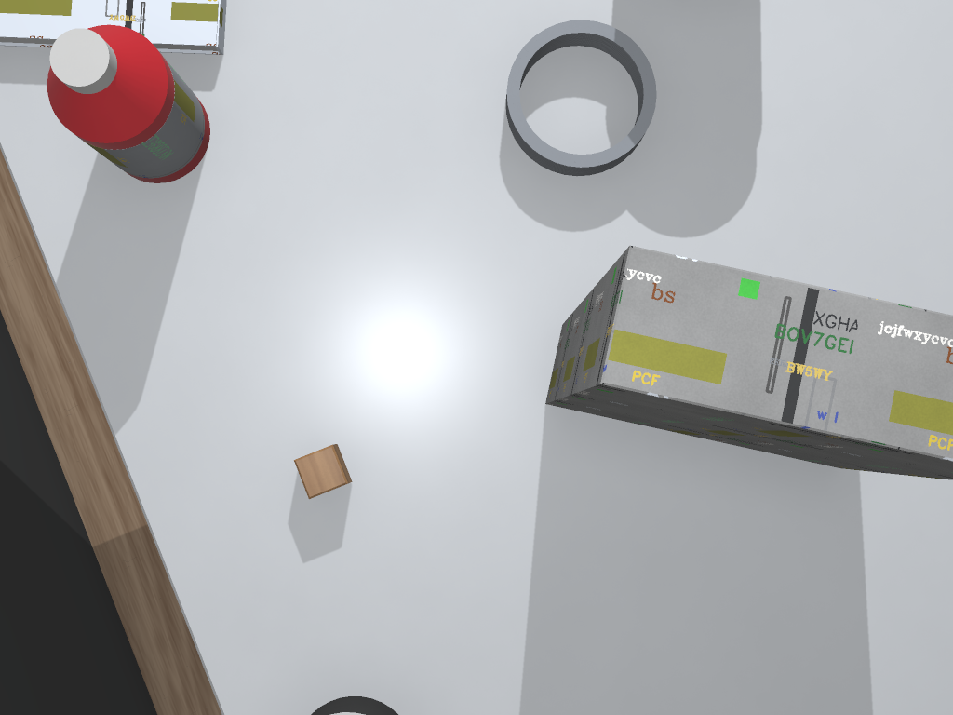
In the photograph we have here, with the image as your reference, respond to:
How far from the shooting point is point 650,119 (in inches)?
27.27

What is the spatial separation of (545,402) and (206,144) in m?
0.27

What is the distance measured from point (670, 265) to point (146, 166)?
383mm

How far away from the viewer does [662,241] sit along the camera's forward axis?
71.2 centimetres

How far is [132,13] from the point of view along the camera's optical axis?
70.3 centimetres

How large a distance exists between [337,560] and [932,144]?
45.5cm

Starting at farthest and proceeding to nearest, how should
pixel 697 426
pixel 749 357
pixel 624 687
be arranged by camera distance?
pixel 624 687, pixel 697 426, pixel 749 357

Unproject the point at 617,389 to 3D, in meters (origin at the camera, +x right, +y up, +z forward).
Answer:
(0.051, -0.012, 0.410)

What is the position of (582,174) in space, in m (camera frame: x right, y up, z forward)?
(0.066, 0.115, 0.711)

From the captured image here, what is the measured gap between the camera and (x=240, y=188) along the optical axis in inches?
28.09

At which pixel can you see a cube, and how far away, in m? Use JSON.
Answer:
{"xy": [323, 471], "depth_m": 0.677}

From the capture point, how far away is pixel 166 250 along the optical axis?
711 millimetres

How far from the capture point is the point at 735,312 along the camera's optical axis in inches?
15.81

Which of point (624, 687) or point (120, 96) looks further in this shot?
point (624, 687)

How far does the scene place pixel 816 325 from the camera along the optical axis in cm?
40.1

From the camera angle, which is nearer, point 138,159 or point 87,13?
point 138,159

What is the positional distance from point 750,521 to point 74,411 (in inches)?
46.50

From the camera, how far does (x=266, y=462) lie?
702 mm

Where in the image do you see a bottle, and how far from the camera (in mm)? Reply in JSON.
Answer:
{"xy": [127, 102], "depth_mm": 599}
